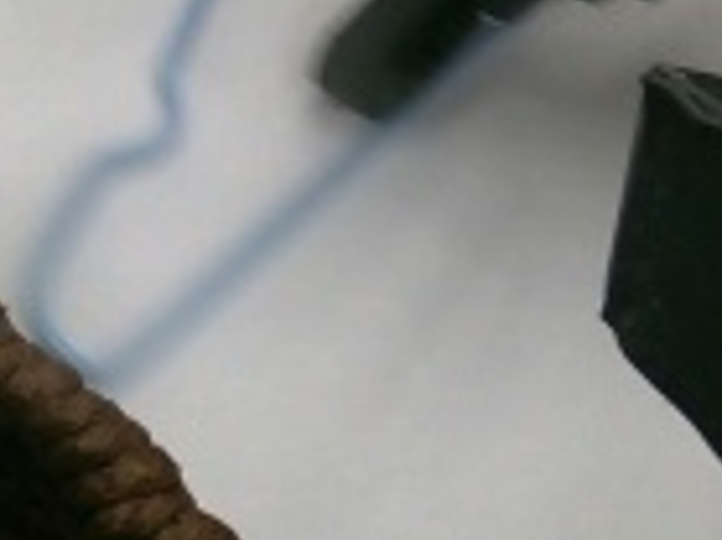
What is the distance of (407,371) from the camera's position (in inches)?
10.52

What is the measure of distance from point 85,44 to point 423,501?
0.140 m

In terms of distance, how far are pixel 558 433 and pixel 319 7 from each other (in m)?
0.132

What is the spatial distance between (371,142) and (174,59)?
5.6 cm

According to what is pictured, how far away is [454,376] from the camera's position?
10.68 inches

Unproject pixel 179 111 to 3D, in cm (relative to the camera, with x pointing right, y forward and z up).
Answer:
(-4.7, 28.1, 4.0)

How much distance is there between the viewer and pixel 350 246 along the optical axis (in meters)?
0.280

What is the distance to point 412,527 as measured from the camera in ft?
0.813

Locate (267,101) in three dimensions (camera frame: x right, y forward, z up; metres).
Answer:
(-0.025, 0.294, 0.044)

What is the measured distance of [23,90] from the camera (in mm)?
267

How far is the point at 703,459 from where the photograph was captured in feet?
0.936

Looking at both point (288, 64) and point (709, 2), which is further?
point (709, 2)

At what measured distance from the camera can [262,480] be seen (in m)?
0.240

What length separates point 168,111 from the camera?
0.919 feet

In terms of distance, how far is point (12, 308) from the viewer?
0.781 ft

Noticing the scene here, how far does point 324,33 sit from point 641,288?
21.2cm

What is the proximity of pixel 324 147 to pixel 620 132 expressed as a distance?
92 mm

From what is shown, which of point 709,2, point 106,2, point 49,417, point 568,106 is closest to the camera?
point 49,417

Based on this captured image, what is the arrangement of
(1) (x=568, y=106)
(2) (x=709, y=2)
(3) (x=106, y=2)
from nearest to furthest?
(3) (x=106, y=2), (1) (x=568, y=106), (2) (x=709, y=2)

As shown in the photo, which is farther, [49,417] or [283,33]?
[283,33]

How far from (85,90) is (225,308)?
0.067 metres

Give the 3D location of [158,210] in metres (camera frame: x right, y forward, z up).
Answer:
(-0.049, 0.264, 0.014)
